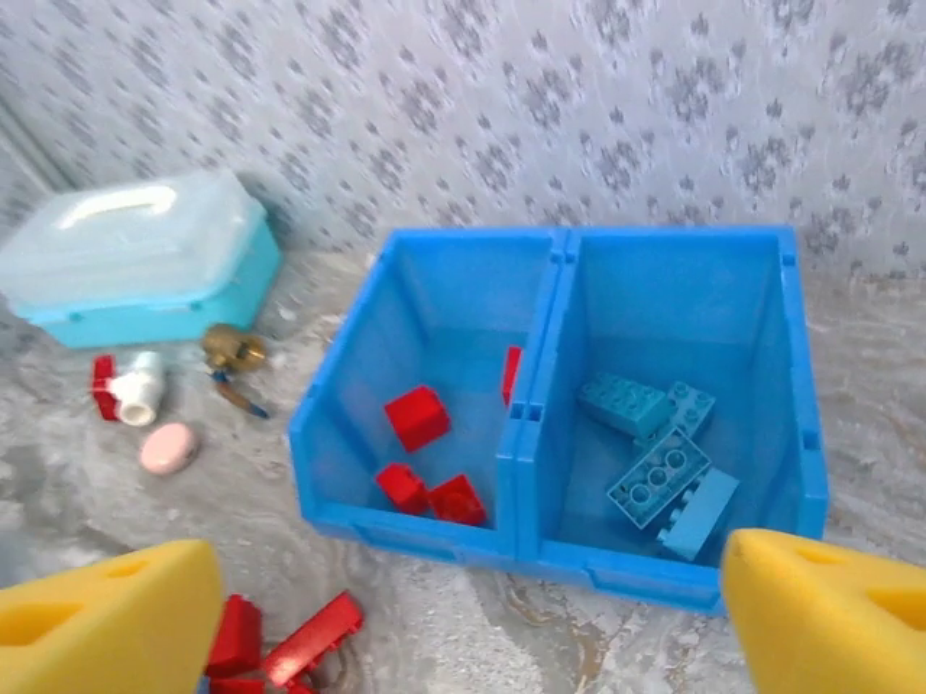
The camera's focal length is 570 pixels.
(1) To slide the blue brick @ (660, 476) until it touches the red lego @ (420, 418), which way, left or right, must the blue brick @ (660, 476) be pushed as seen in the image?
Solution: left
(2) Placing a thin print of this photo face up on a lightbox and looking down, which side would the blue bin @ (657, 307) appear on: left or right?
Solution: right
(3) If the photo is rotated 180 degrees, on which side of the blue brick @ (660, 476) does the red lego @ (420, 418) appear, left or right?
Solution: right
